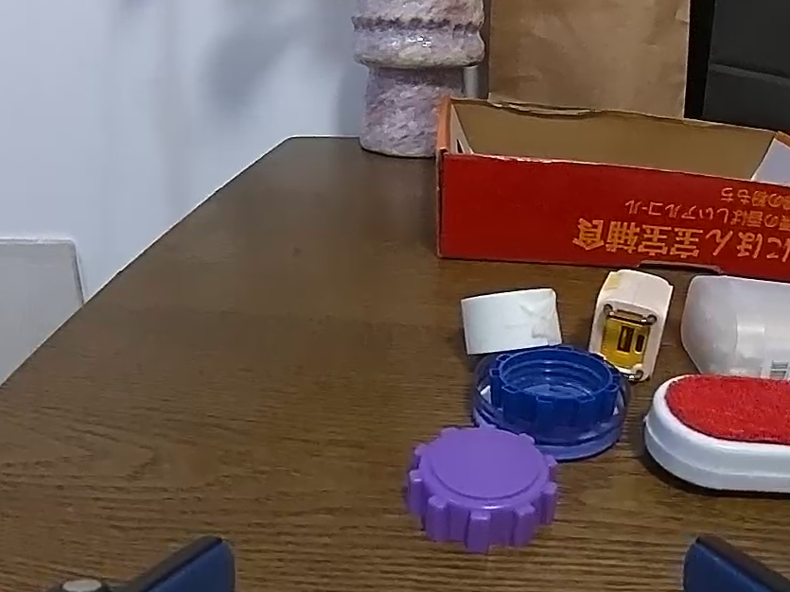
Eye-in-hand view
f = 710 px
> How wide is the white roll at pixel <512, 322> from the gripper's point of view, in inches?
1.0 in
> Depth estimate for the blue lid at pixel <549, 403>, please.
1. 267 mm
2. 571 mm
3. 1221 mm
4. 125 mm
1. 267 mm
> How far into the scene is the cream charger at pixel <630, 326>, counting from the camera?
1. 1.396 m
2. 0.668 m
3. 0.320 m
3. 0.320 m
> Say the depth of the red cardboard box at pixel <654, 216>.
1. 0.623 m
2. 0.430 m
2. 0.430 m
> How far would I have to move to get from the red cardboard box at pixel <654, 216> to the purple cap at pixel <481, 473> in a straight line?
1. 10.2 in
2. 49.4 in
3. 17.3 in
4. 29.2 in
1. 10.2 in
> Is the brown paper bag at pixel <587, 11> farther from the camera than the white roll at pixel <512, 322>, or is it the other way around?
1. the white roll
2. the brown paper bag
2. the brown paper bag
